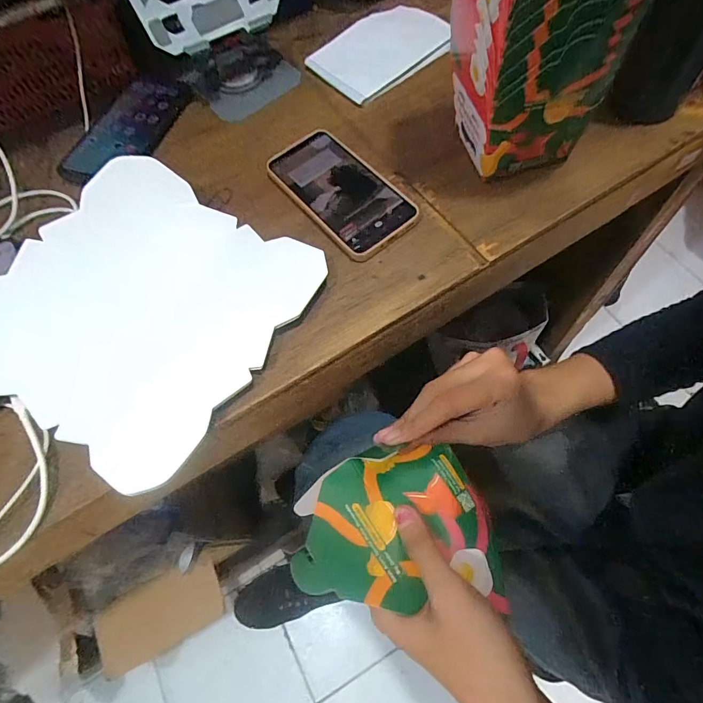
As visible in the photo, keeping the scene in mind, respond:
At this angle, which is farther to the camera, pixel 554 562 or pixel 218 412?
pixel 554 562

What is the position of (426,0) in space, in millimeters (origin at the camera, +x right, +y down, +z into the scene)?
(99, -451, 520)

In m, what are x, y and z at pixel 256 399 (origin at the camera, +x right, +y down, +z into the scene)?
(-0.076, 0.039, 0.333)

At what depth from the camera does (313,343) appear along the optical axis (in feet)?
1.133

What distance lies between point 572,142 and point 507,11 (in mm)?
143

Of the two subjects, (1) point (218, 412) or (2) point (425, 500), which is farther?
(1) point (218, 412)

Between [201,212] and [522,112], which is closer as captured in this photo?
[522,112]

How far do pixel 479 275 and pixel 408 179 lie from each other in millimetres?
131

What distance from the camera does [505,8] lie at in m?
0.250

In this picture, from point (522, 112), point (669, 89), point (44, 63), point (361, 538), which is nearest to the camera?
point (361, 538)

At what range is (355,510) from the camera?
0.825 feet

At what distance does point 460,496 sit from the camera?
262 mm

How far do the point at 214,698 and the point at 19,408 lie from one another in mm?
908

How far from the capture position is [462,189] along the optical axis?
386 millimetres

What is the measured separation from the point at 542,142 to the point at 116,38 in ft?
1.503

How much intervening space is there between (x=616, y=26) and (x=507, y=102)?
0.076m

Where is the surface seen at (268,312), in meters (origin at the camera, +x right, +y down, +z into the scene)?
(-0.074, -0.036, 0.375)

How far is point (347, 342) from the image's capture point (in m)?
0.340

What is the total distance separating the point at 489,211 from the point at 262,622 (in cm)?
72.5

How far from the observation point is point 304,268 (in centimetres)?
36.5

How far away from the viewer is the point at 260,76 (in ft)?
1.633

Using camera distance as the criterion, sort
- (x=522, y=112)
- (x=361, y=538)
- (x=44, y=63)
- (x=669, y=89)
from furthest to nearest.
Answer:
(x=44, y=63) > (x=669, y=89) > (x=522, y=112) > (x=361, y=538)

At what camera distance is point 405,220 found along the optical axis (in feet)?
1.215
